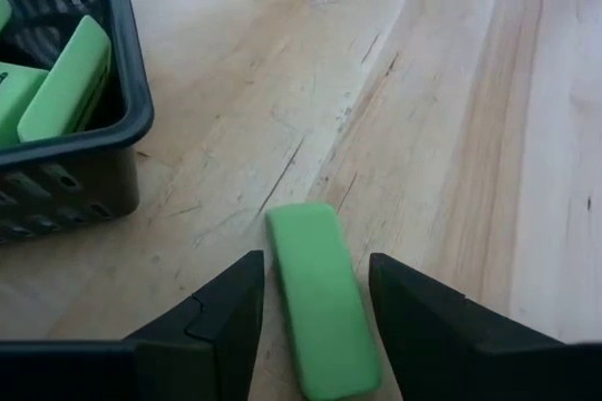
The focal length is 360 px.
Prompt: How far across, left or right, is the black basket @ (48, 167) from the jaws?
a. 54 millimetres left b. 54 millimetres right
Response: a

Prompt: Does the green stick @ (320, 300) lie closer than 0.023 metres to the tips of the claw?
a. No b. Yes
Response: b

